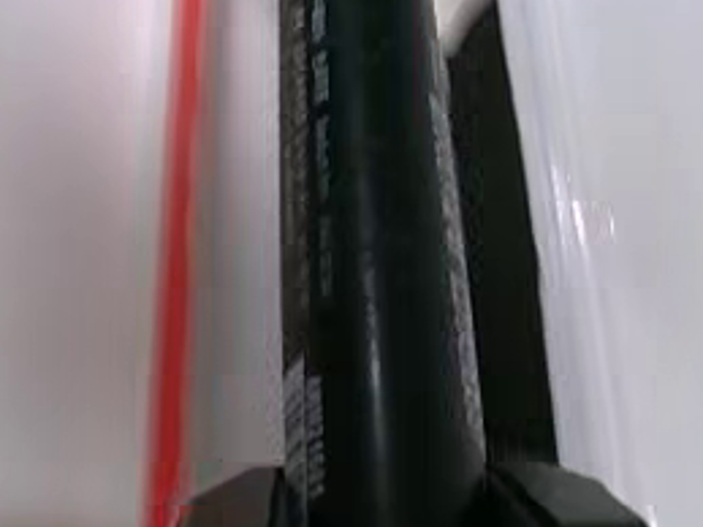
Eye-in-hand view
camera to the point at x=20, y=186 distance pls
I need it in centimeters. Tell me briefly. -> The camera sees the point at x=20, y=186 at a depth of 15.1 centimeters.
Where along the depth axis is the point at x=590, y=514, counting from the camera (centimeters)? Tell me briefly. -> Along the camera's viewing axis, the point at x=590, y=514 is 7.7 centimeters out.
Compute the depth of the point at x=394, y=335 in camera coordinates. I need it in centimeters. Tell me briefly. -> In camera coordinates, the point at x=394, y=335 has a depth of 9.8 centimeters.
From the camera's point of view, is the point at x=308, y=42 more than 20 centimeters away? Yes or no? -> no
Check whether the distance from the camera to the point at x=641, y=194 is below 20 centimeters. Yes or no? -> yes
